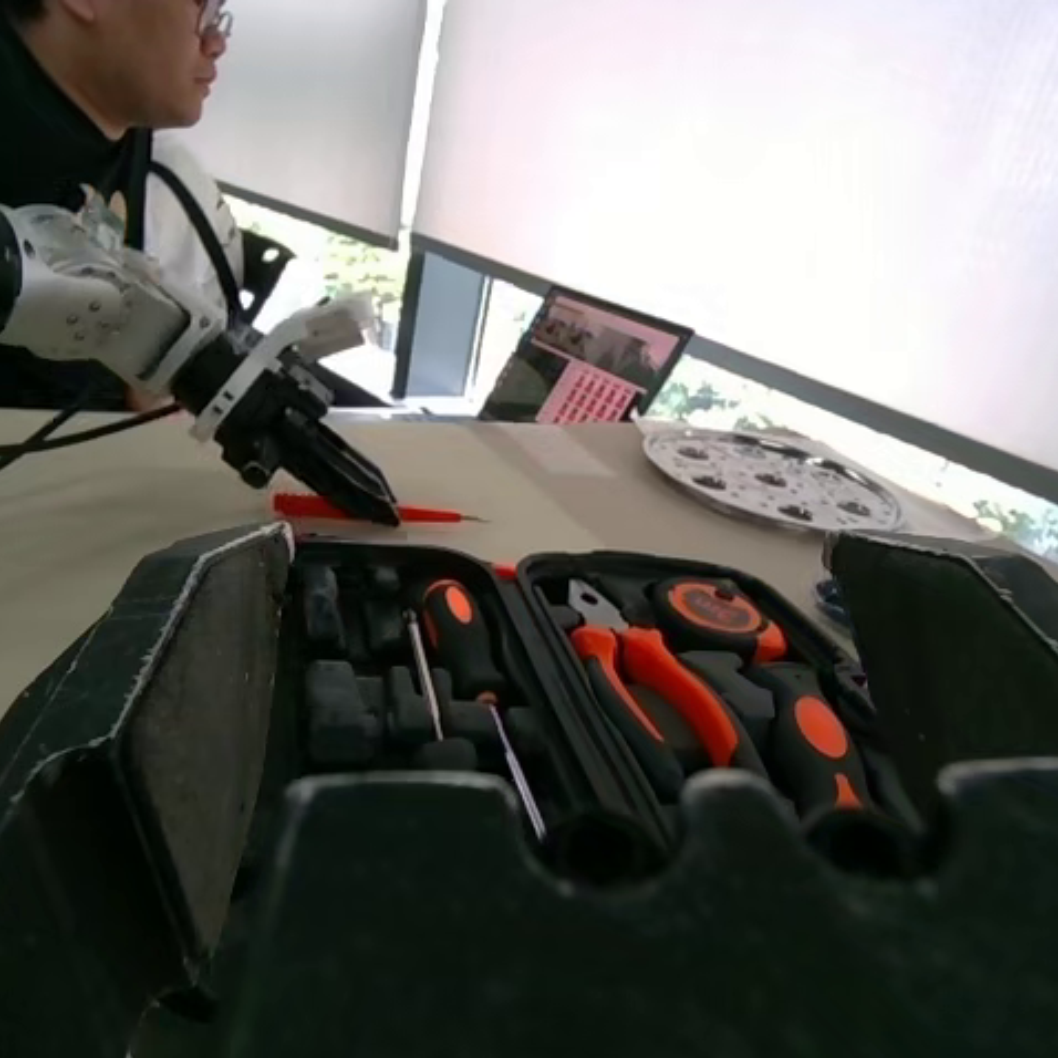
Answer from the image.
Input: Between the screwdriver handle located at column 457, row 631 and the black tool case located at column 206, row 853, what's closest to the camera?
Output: The black tool case
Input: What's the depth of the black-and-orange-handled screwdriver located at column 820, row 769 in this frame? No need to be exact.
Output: 0.32 m
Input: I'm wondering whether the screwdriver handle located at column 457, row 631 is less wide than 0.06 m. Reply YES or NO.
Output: YES
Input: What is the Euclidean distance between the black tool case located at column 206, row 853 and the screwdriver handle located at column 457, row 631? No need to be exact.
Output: 0.30 m
